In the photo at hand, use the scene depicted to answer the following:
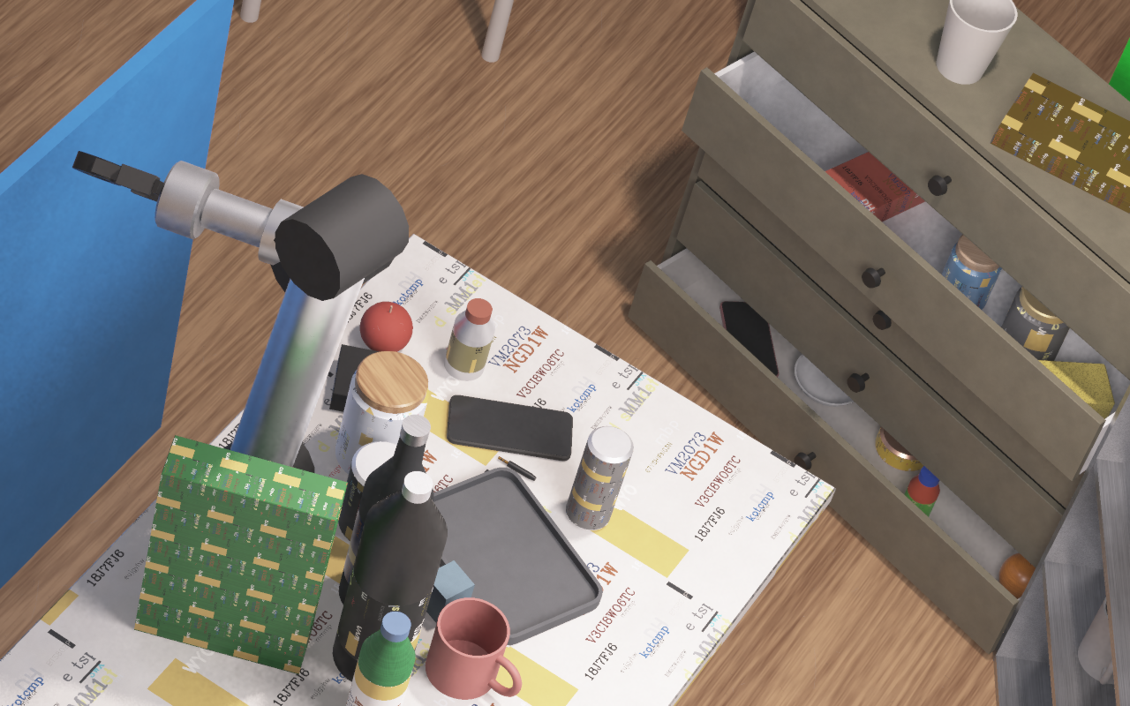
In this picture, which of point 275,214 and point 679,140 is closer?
point 275,214

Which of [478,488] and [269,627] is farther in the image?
[478,488]

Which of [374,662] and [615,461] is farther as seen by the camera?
[615,461]

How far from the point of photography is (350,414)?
12.394 feet

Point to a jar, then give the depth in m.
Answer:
(380, 401), 3.734 m

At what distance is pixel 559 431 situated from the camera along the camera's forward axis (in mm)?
3937

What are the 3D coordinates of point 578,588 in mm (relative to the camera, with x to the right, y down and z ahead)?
(15, 266, 3800)

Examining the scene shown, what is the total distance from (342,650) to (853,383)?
124.9 cm

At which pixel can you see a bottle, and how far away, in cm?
[470, 341], 391.4 cm

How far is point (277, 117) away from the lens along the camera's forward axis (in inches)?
200.01

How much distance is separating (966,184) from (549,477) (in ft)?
2.632

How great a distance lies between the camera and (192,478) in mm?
3443

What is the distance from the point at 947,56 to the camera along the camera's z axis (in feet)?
14.353

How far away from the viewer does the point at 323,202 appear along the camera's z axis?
10.837 feet

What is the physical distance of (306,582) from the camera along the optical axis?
11.580 feet

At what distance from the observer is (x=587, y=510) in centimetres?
383.0

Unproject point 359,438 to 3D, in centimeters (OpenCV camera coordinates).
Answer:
(-23.1, 9.6, 378.3)

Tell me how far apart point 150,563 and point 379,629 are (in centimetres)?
25.2

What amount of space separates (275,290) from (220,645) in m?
1.285
